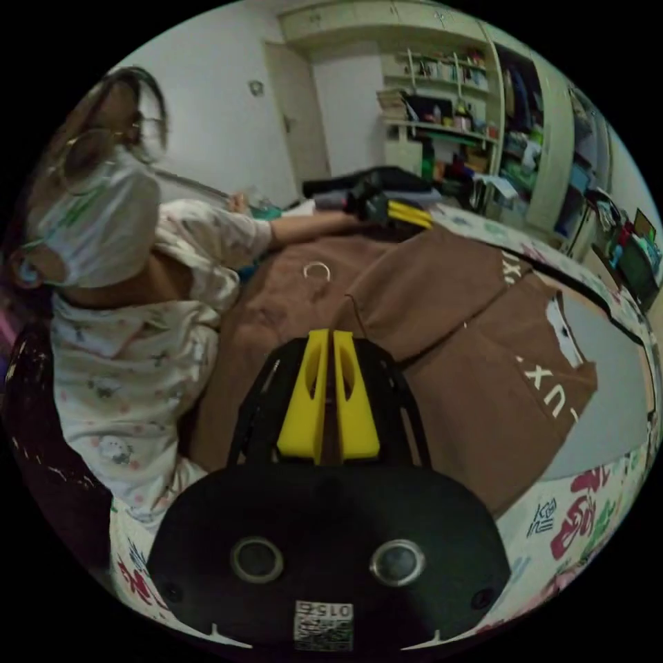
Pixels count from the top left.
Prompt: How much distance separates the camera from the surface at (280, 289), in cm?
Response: 45.5

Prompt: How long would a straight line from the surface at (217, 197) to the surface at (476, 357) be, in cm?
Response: 243.1

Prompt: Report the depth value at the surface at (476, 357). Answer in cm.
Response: 32.7

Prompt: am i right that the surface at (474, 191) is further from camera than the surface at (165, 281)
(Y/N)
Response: Y

